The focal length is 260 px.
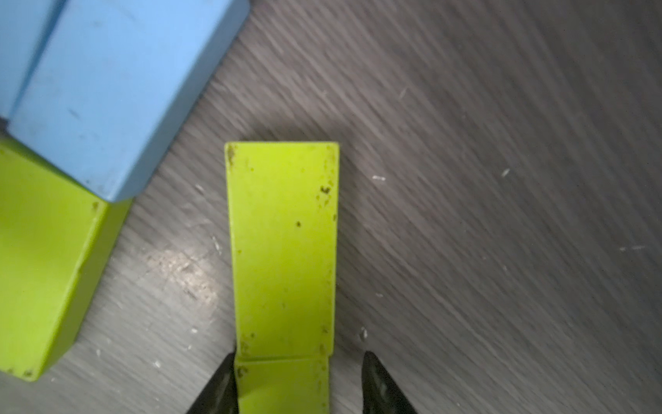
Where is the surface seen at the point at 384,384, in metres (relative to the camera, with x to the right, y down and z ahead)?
(0.015, 0.048, 0.075)

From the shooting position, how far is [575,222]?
0.323 feet

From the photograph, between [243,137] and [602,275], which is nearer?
[243,137]

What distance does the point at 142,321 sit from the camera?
84 mm

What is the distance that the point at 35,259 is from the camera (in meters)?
0.062

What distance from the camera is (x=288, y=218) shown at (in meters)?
0.067

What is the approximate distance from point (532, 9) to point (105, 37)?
115mm

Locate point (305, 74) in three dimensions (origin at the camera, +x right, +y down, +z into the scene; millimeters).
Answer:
(-8, -36, 77)

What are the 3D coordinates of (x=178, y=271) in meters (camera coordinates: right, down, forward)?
(-0.051, 0.020, 0.082)

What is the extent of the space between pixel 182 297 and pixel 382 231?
0.072 meters

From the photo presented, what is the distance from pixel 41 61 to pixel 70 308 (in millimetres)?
62

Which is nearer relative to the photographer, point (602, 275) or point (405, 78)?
point (405, 78)

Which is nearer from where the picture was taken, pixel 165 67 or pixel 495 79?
pixel 165 67

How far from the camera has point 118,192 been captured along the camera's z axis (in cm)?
6.3

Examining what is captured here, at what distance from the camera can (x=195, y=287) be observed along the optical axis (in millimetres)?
84

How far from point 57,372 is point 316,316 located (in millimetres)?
98

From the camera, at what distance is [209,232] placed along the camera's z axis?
8.1cm

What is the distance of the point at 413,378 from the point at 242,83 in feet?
0.379

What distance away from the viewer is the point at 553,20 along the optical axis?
8.4cm

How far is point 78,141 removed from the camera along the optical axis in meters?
0.059
